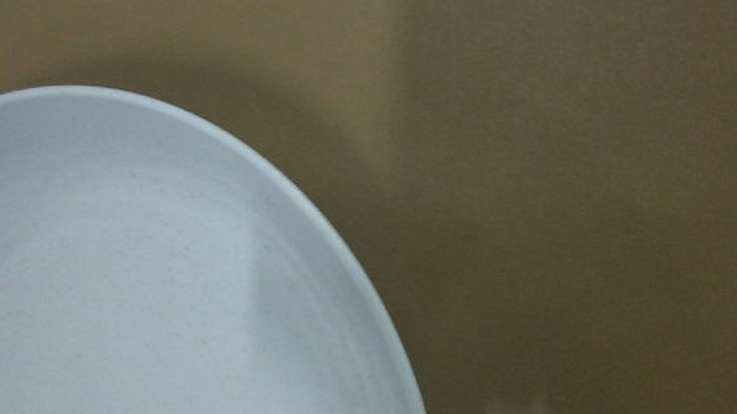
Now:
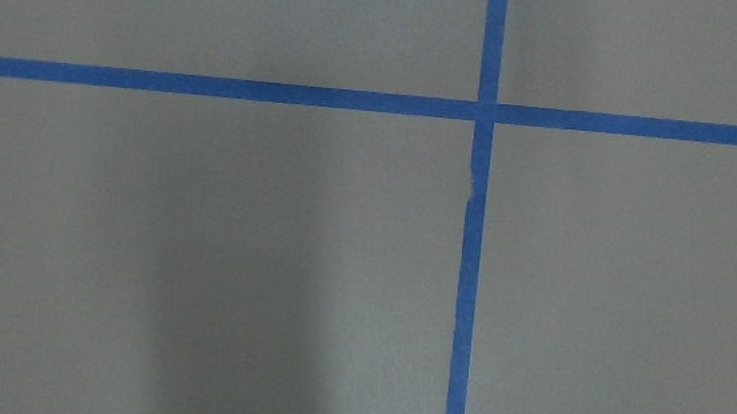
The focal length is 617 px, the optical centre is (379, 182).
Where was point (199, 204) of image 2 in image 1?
[509, 132]
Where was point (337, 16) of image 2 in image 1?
out of view
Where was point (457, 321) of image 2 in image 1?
out of view
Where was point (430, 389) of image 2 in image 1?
out of view
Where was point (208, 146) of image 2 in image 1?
[521, 27]
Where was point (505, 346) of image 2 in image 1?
out of view
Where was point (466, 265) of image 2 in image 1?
out of view
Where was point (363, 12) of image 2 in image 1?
out of view
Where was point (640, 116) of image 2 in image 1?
out of view
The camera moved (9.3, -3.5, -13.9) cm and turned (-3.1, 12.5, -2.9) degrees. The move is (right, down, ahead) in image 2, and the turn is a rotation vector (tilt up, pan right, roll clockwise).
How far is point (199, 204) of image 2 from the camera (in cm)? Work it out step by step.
In image 1: (509, 132)
Lens distortion: small
Without the rotation = (509, 132) rotated by (3.1, -12.5, 2.9) degrees = (376, 103)
Disparity in x = 376 - 199 = 177 px
Pixels from centre = 376 - 379 = -3 px
Depth = (focal length * move right - pixels from centre * move ahead) / disparity = (617 * 9.3 - (-3) * (-13.9)) / 177 = (5738.1 - 41.7) / 177 = 5696.4 / 177 = 32.2 cm
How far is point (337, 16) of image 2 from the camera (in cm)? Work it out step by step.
In image 1: out of view, so can't triangulate
Depth by eye: about 32.2 cm
